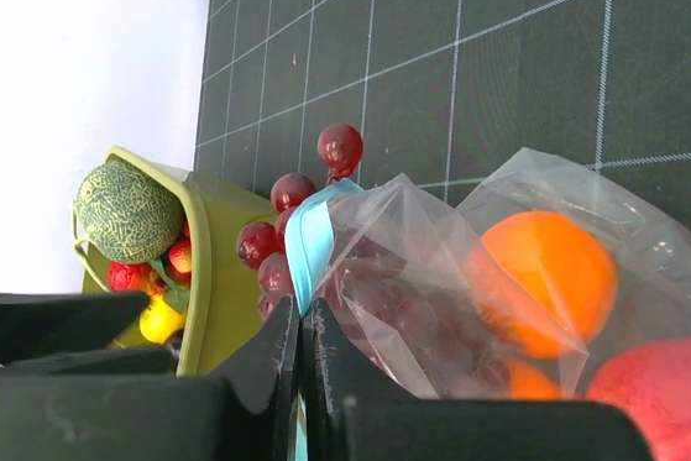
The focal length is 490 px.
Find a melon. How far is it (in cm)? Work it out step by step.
Location: (129, 216)
Edges: (83, 183), (169, 248)
Apparent span = √((169 − 83)² + (248 − 183)²) = 108 px
Actual span ≈ 11.3 cm
Depth = focal length × actual span / apparent span = 490 × 11.3 / 108 = 51.3 cm
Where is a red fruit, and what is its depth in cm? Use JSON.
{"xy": [255, 245], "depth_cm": 19.0}
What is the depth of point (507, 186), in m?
0.311
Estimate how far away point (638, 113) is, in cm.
25.8
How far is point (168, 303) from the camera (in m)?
0.602
